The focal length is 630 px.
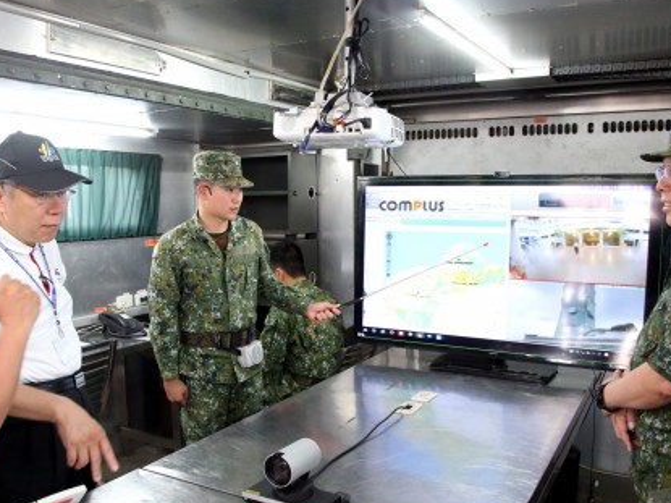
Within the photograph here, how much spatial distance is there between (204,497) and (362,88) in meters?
2.70

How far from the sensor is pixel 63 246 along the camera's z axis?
362 cm

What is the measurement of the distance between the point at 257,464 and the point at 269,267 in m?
1.32

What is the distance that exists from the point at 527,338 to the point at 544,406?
0.37 m

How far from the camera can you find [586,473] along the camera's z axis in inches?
132

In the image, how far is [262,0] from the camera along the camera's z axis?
7.12 ft

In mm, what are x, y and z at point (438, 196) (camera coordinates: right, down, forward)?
(434, -230, 2681)

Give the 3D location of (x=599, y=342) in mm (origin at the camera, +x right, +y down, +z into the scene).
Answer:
(1006, 347, 2438)

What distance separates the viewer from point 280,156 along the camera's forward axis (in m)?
4.03

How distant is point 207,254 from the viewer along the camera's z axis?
2687 mm

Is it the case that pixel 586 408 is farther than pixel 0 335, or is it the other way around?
pixel 586 408

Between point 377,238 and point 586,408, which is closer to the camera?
point 586,408

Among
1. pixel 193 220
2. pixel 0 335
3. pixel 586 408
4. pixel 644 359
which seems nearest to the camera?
pixel 0 335

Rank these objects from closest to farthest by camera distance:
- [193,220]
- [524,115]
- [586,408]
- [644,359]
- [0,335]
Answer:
[0,335], [644,359], [586,408], [193,220], [524,115]

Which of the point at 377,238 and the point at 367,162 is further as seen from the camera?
the point at 367,162

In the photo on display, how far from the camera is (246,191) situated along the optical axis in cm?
418

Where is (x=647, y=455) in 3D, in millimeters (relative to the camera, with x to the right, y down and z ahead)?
(876, 573, 1785)

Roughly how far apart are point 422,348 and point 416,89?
1.54m

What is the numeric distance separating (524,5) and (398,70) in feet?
3.54

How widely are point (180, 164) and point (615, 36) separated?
2849 millimetres

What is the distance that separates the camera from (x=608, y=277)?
8.02ft

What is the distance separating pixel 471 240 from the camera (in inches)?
104

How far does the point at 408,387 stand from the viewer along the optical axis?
242cm
